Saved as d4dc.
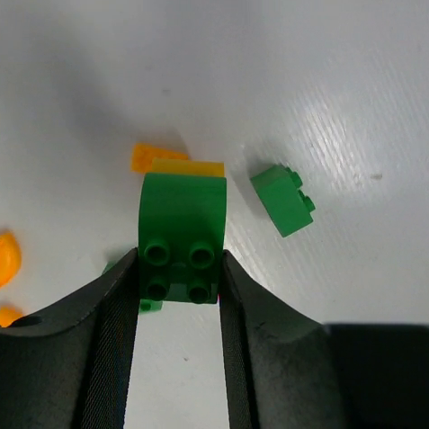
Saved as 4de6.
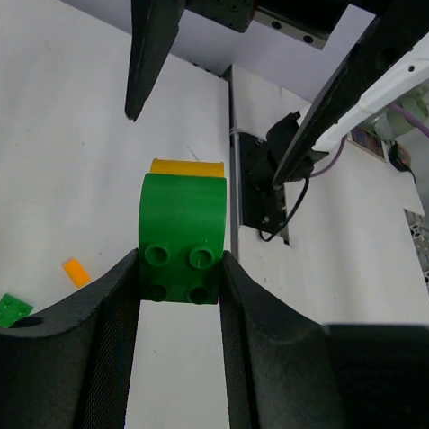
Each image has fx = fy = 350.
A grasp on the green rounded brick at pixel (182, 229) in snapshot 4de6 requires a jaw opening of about 3.1 cm.
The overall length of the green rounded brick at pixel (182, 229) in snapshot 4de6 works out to 4.9 cm.
